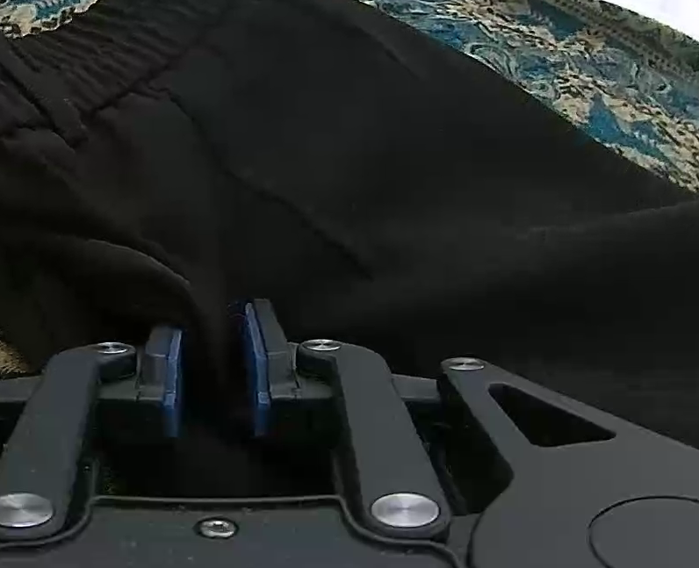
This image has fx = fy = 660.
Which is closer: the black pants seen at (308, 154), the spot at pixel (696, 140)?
the black pants seen at (308, 154)

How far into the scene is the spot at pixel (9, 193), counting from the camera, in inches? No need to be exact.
about 5 inches

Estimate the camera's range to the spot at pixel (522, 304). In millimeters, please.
about 171 millimeters

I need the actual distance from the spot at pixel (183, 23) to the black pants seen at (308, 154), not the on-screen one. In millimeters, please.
about 70 millimeters

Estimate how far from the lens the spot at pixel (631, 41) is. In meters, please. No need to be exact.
about 0.44 meters

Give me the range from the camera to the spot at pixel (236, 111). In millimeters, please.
about 191 millimeters

